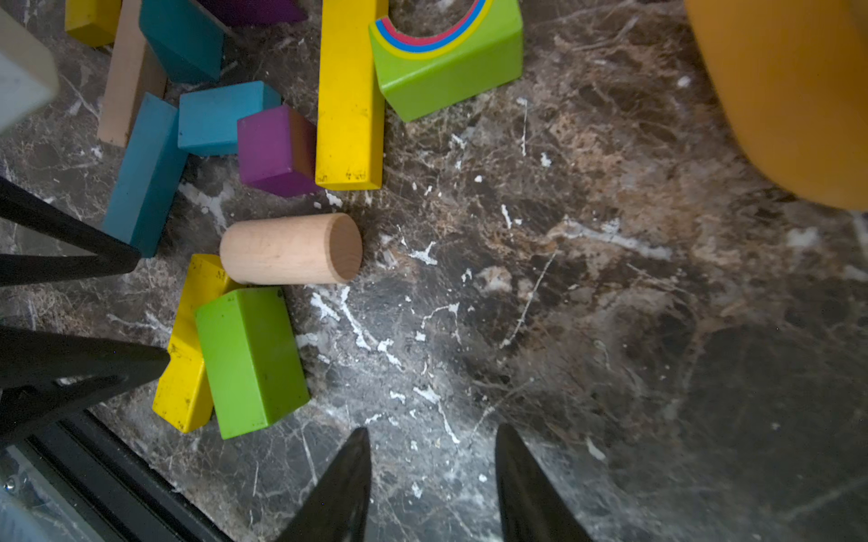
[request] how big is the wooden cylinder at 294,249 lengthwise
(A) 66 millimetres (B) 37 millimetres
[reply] A
